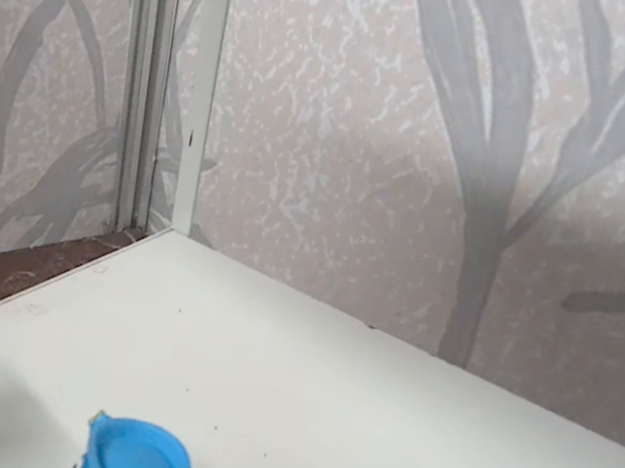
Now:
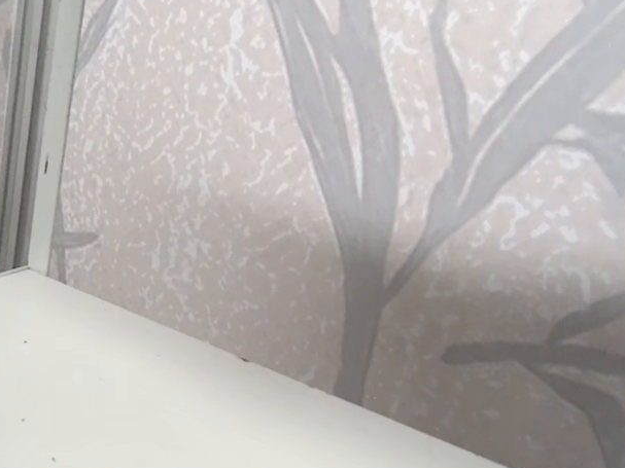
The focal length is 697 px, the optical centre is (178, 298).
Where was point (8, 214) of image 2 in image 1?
[131, 139]
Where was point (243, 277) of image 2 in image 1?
[361, 211]
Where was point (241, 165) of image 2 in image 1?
[364, 100]
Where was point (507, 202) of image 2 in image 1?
out of view
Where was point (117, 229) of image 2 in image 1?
[236, 157]
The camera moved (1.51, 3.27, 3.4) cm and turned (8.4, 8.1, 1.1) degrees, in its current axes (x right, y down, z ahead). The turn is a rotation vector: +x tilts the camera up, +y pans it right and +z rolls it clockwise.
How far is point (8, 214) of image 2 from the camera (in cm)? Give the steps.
Match in image 1: (131, 139)
Lens distortion: small, but non-square pixels can throw off triangulation
Estimated depth ≈ 71.9 cm
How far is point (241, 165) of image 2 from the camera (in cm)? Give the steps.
Match in image 1: (364, 100)
Lens distortion: small, but non-square pixels can throw off triangulation
Estimated depth ≈ 55.0 cm
